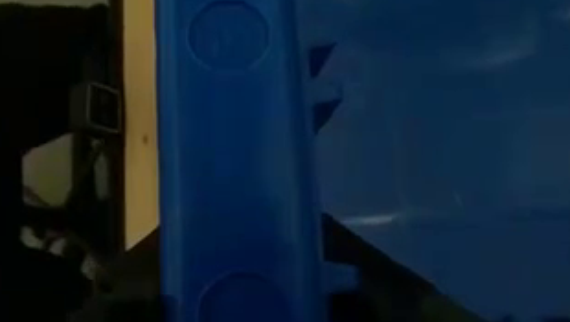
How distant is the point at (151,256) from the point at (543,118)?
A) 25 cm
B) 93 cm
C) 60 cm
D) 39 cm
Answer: A
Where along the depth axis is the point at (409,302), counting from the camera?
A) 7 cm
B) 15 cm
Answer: A
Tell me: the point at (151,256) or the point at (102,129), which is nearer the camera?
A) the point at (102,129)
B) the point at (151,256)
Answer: B
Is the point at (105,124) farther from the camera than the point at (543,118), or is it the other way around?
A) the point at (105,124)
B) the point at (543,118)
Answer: A
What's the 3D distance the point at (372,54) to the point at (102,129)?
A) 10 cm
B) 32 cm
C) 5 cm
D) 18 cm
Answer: B
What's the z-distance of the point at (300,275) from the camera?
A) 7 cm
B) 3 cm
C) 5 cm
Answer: A
